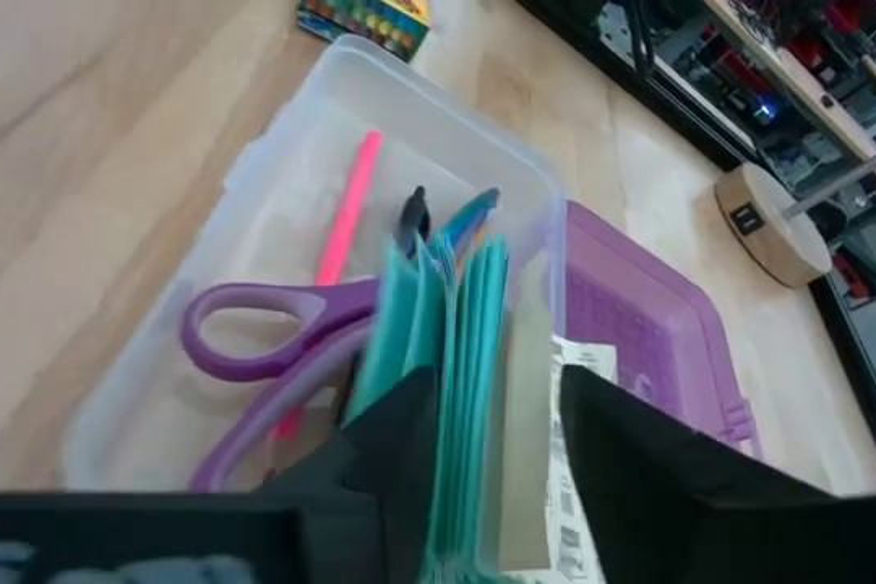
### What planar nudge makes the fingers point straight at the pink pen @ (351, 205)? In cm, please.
left 5 cm, up 1 cm

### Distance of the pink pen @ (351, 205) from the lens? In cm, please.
about 23 cm

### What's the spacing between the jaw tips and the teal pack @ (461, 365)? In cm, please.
about 1 cm

